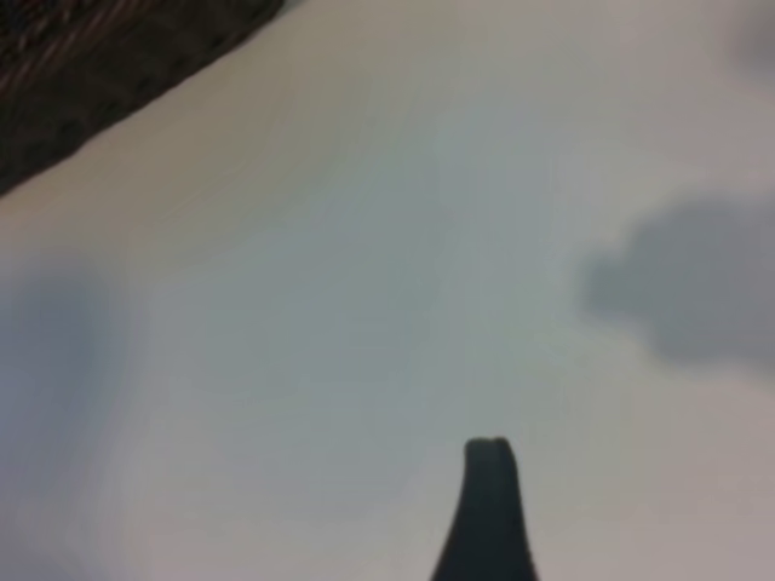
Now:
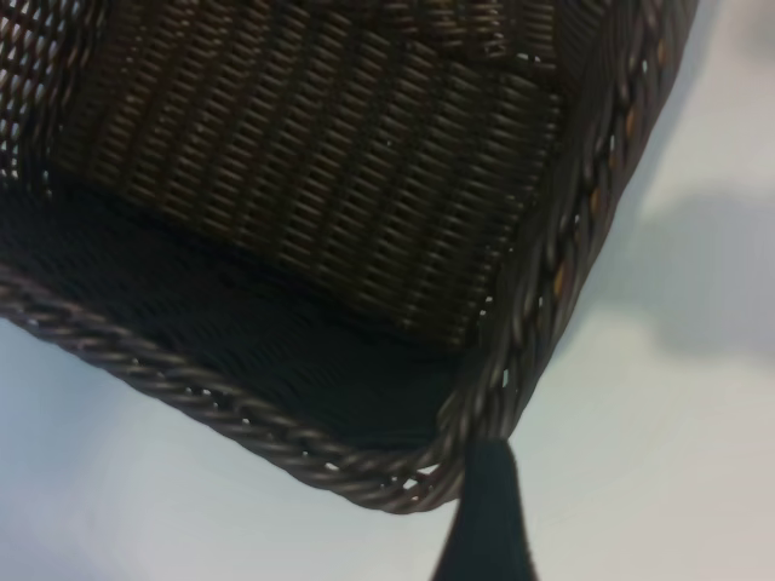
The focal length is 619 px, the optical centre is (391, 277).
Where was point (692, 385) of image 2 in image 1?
[684, 391]
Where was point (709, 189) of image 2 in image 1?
[701, 197]
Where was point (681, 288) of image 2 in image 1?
[673, 295]
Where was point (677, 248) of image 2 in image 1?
[670, 256]
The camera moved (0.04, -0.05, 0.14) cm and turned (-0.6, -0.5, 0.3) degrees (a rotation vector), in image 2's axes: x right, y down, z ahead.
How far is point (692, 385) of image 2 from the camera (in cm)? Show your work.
Same point in image 1: (684, 391)
Lens distortion: small
With the camera's turn undone = (684, 391) rotated by (0.6, 0.5, -0.3) degrees = (691, 383)
Shift in y = 383 - 385 = -2 px, too small to triangulate
Depth ≈ 26.8 cm
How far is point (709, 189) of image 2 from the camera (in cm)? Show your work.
Same point in image 1: (701, 197)
Lens distortion: small
With the camera's turn undone = (701, 197) rotated by (0.6, 0.5, -0.3) degrees = (708, 188)
Shift in x = 708 - 709 = -1 px, too small to triangulate
Depth ≈ 28.5 cm
